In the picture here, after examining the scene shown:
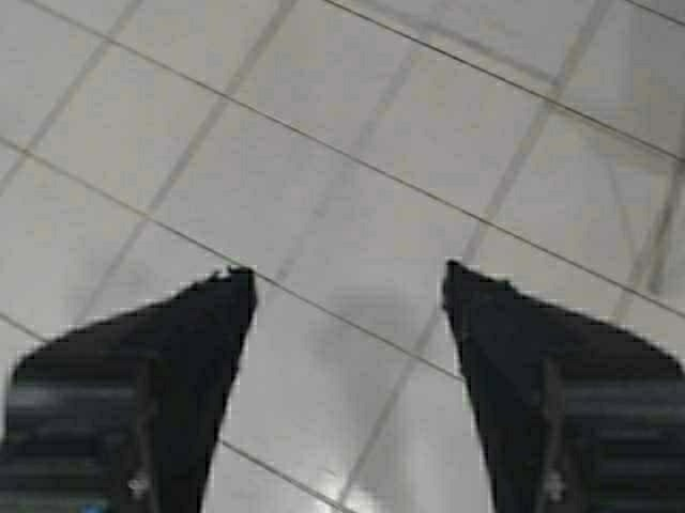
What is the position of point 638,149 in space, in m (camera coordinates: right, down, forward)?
(0.488, -0.166, 1.277)

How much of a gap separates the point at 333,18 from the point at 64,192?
600 millimetres

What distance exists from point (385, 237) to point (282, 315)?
0.227 meters

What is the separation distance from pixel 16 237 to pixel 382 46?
0.753m

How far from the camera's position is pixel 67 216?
4.039 ft

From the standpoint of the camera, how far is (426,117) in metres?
1.300

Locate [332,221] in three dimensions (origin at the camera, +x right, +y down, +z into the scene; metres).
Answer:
(-0.072, -0.031, 1.240)

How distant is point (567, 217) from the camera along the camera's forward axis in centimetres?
123.7

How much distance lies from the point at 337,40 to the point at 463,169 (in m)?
0.356

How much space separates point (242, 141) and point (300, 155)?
0.111 meters

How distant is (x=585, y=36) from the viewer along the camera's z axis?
1346 millimetres

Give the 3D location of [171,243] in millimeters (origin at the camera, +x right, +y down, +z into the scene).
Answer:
(-354, 7, 1224)

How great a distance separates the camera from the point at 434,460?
110.9 centimetres

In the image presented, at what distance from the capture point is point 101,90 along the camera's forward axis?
1.304 meters

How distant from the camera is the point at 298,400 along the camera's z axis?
3.761 ft

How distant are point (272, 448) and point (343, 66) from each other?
70.8cm

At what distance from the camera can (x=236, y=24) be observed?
134.8 cm

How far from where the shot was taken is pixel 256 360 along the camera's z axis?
1.168m
